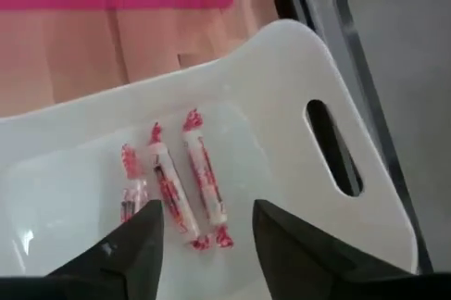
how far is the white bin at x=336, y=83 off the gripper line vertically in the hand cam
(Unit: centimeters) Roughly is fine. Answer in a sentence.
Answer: Offset is 4 centimeters up.
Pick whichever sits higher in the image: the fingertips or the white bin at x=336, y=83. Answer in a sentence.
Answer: In the image, the white bin at x=336, y=83 appears higher than the fingertips.
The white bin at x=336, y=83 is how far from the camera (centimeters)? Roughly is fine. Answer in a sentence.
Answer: The white bin at x=336, y=83 sits about 15 centimeters away.
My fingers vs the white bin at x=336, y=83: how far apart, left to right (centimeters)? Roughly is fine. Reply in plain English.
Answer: 7 centimeters to the right to line up with the white bin at x=336, y=83.
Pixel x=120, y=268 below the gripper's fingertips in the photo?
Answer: Yes.
